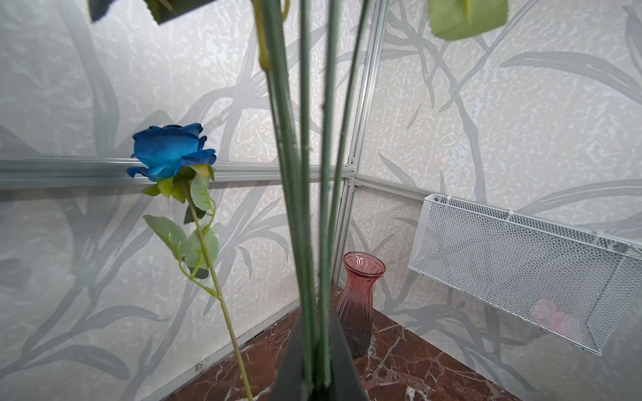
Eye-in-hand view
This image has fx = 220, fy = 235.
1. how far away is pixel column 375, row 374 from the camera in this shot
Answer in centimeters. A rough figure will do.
51cm
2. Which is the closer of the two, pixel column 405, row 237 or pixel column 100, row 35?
pixel column 100, row 35
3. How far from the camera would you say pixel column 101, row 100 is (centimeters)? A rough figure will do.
28cm
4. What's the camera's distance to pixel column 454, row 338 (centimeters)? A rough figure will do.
64cm
